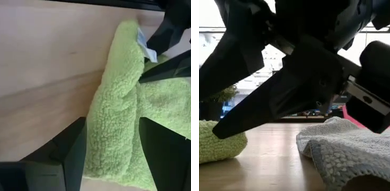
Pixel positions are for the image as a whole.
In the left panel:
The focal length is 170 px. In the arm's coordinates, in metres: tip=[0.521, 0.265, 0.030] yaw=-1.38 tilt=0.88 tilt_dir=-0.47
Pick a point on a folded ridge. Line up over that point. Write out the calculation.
Folded ridge: at (117, 106)
Spot straight below the gripper: (97, 127)
Error right in the picture ≈ 0.017 m
Error up in the picture ≈ 0.017 m
Picture right, in the arm's axes = (cos(yaw), sin(yaw)) = (cos(-1.38), sin(-1.38)) = (0.190, -0.982)
Picture up, in the arm's axes = (-sin(yaw), cos(yaw)) = (0.982, 0.190)
Move = error right × picture right + error up × picture up = 0.017 × (0.190, -0.982) + 0.017 × (0.982, 0.190) = (0.020, -0.013) m
New position = tip + move = (0.521, 0.265) + (0.020, -0.013) = (0.541, 0.252) m
Distance to move = √(0.020² + (-0.013)²) = 0.024 m
Lined up to begin with (within 0.02 m)? 0.024 ≥ 0.02, so no
